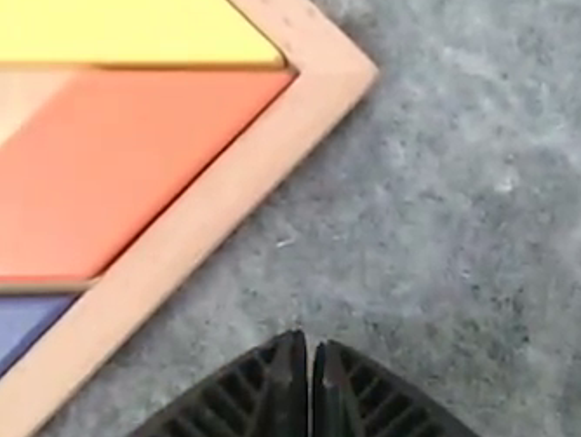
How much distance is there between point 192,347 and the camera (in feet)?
0.468

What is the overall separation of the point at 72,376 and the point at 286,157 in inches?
2.00

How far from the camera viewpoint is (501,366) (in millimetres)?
141

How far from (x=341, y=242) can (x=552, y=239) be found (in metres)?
0.039

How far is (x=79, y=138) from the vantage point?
13.4 centimetres

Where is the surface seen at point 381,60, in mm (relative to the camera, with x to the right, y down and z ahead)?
(17, -29, 141)

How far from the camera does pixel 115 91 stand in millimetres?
134

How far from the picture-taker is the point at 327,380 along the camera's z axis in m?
0.116

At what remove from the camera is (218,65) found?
13.4 cm

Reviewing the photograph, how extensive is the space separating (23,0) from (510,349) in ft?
0.335

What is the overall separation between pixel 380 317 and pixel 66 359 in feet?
0.176

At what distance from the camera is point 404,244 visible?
14.1 centimetres

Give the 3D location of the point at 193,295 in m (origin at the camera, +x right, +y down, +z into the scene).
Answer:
(-0.017, 0.014, 0.143)

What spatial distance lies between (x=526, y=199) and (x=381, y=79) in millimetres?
34

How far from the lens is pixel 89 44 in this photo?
0.437ft

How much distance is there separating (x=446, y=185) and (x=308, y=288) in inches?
1.23

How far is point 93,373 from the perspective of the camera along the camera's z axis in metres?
0.137

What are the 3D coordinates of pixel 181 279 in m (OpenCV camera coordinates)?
(-0.018, 0.010, 0.134)
